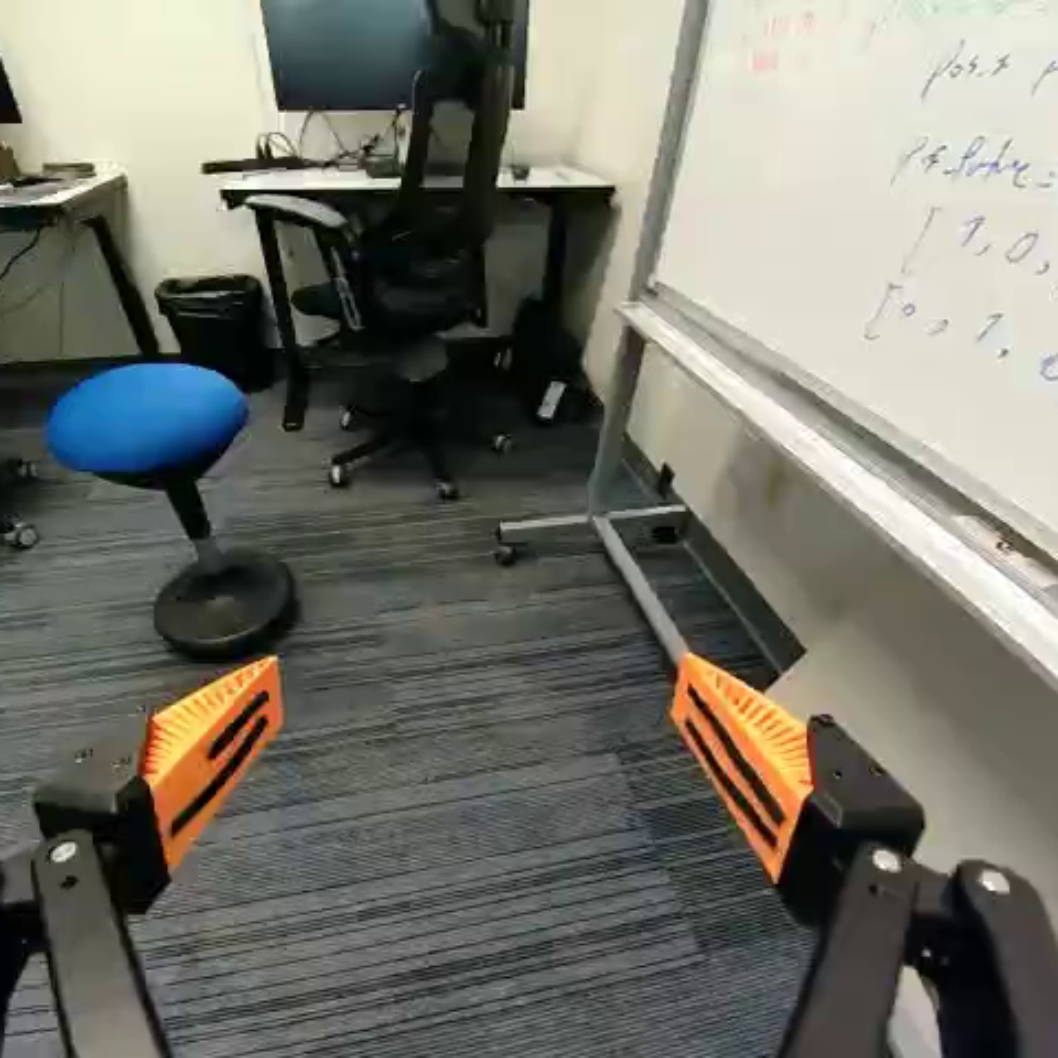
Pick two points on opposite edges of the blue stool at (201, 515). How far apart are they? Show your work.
True size: about 60.7 cm
Edges: (114, 369), (272, 634)
Apparent size = sqrt((272 - 114)^2 + (634 - 369)^2) = 309 px
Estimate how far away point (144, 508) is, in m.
1.65
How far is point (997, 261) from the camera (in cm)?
46.0
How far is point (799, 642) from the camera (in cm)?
114.1
